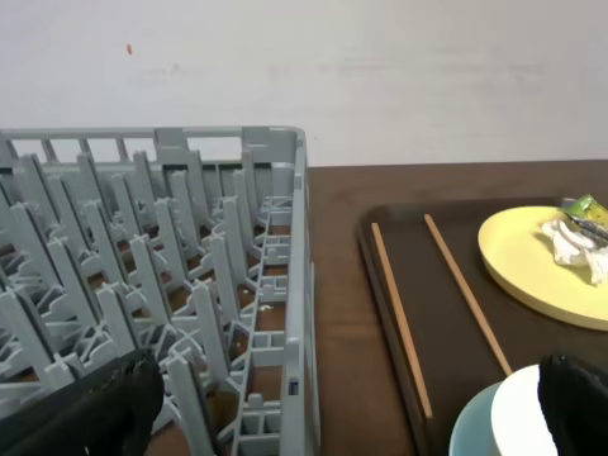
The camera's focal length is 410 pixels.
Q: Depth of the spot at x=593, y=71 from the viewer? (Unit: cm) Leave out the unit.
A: 53.6
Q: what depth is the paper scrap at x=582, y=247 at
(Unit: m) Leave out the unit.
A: 0.367
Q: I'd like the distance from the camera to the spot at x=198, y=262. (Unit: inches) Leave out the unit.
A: 16.1
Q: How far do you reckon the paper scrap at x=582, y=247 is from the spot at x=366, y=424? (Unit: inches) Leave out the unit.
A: 10.8
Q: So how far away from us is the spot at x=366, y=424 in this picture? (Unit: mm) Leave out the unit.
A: 259
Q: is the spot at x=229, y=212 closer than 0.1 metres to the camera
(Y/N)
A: N
